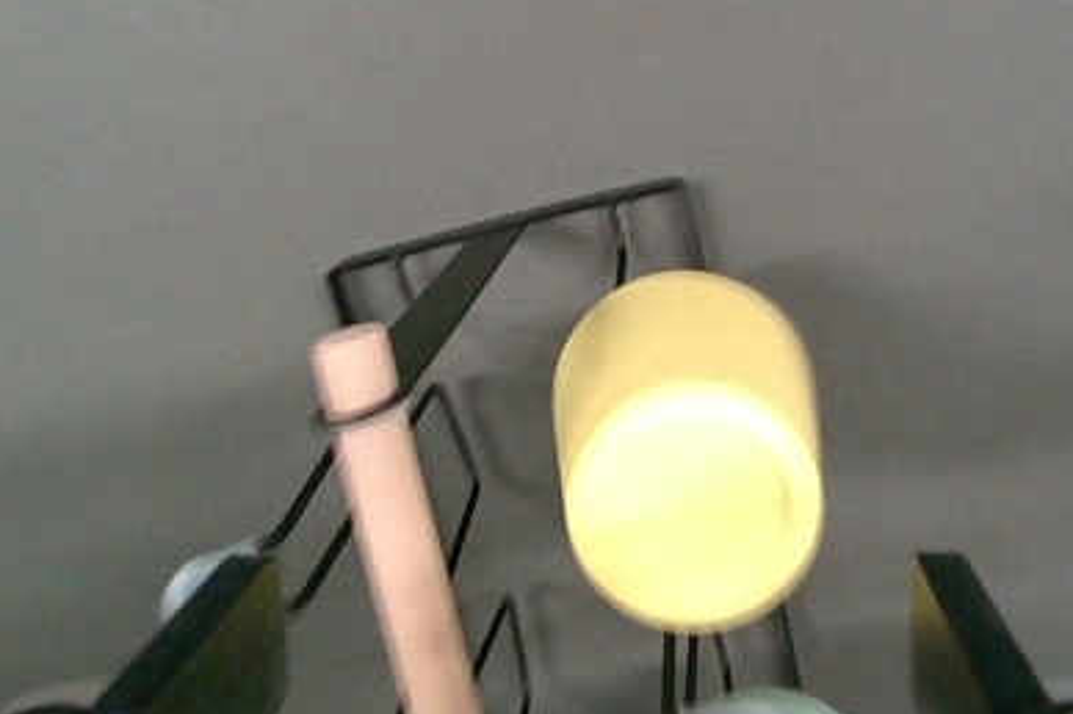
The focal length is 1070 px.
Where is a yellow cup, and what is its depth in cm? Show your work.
Location: (684, 397)
Endpoints: (559, 464), (818, 438)
Size in pixels = √((818 - 559)² + (464 - 438)²) = 260 px
Actual size ≈ 5.9 cm
Distance from the camera = focal length · actual size / size in pixels = 1070 · 5.9 / 260 = 24.3 cm
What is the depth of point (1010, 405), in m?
0.390
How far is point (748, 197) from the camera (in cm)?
37.8
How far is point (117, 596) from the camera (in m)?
0.412
